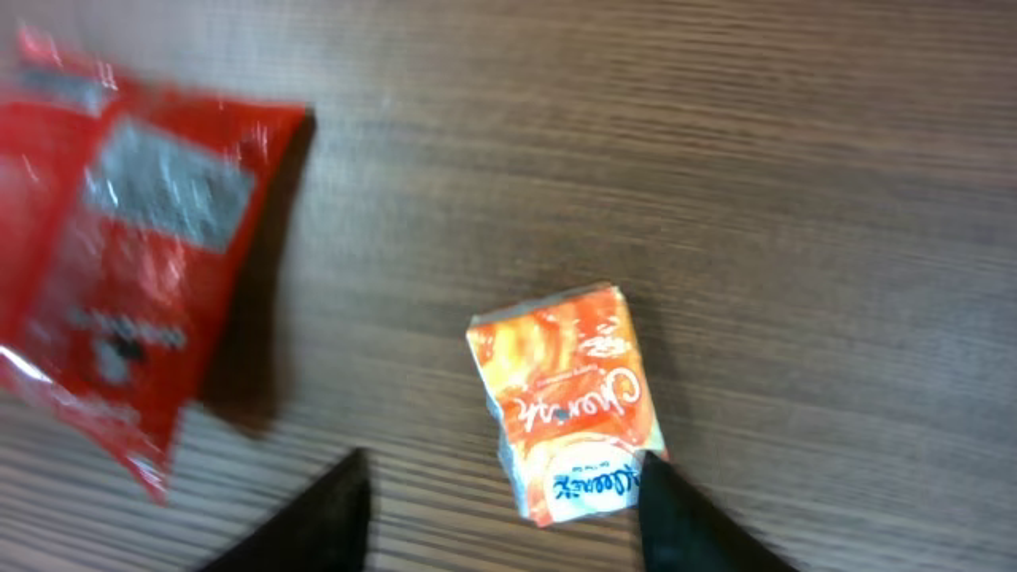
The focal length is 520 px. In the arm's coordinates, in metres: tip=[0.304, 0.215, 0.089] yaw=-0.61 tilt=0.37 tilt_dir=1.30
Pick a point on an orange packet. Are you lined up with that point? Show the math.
Orange packet: pixel (552, 343)
Where the gripper would land: (530, 384)
Offset right in the image ≈ 0.006 m
Offset up in the image ≈ 0.013 m
Image right, in the arm's axes = (cos(yaw), sin(yaw)) = (cos(-0.61), sin(-0.61)) = (0.820, -0.573)
Image up, in the arm's axes = (-sin(yaw), cos(yaw)) = (0.573, 0.820)
Move = offset right · image right + offset up · image up = 0.006 · (0.820, -0.573) + 0.013 · (0.573, 0.820) = (0.012, 0.007) m
New position = tip + move = (0.304, 0.215) + (0.012, 0.007) = (0.316, 0.222) m
Distance to move = √(0.012² + 0.007²) = 0.014 m
Lined up (within 0.02 m)? 0.014 < 0.02, so yes
